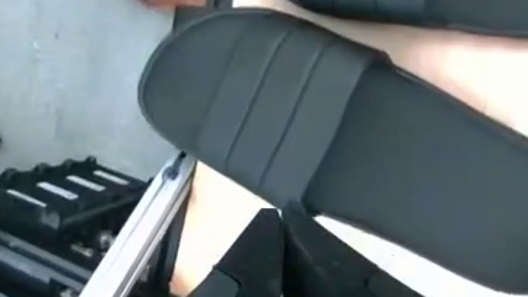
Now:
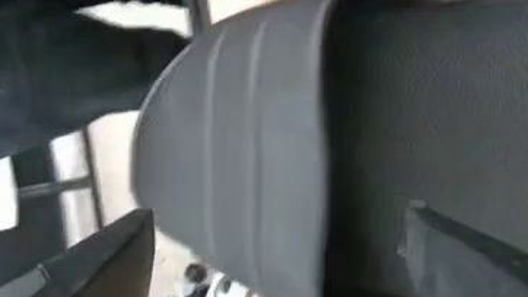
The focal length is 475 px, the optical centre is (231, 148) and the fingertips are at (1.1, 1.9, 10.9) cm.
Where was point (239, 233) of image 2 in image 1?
[258, 158]
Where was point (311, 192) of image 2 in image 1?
[319, 150]
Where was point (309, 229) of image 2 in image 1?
[309, 167]
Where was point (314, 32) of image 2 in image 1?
[358, 72]
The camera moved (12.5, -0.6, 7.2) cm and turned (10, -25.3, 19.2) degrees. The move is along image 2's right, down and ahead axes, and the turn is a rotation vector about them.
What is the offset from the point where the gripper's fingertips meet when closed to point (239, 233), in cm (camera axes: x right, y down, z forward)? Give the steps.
Same point in image 1: (258, 158)
Lens distortion: small
Corrected for the turn = (258, 158) rotated by (-10, 25.3, -19.2) degrees = (506, 199)
Disparity in x = 506 − 239 = 267 px
Pixels from centre = 506 − 231 = 275 px
Depth = (focal length × move right − pixels from centre × move ahead) / disparity = (475 × 12.5 − 275 × 7.2) / 267 = (5937.5 − 1980) / 267 = 3957.5 / 267 = 14.8 cm
Right of the camera = (x − centre x) × depth / focal length = (239 − 231) × 14.8 / 475 = 0.2 cm
Down from the camera = (y − centre y) × depth / focal length = (233 − 148) × 14.8 / 475 = 2.6 cm
Offset = (right, down, depth) − fingertips = (0.2, 2.6, 14.8) − (1.1, 1.9, 10.9) = (-0.9, 0.7, 3.9) cm
Between the fingers? no
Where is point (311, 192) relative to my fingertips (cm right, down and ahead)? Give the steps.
Same point in image 1: (319, 150)
Lens distortion: small
Corrected for the turn = (319, 150) rotated by (-10, 25.3, -19.2) degrees = (582, 166)
Disparity in x = 582 − 311 = 271 px
Pixels from centre = 582 − 231 = 351 px
Depth = (focal length × move right − pixels from centre × move ahead) / disparity = (475 × 12.5 − 351 × 7.2) / 271 = (5937.5 − 2527.2) / 271 = 3410.3 / 271 = 12.6 cm
Right of the camera = (x − centre x) × depth / focal length = (311 − 231) × 12.6 / 475 = 2.1 cm
Down from the camera = (y − centre y) × depth / focal length = (192 − 148) × 12.6 / 475 = 1.2 cm
Offset = (right, down, depth) − fingertips = (2.1, 1.2, 12.6) − (1.1, 1.9, 10.9) = (1.0, -0.7, 1.7) cm
Between the fingers? no
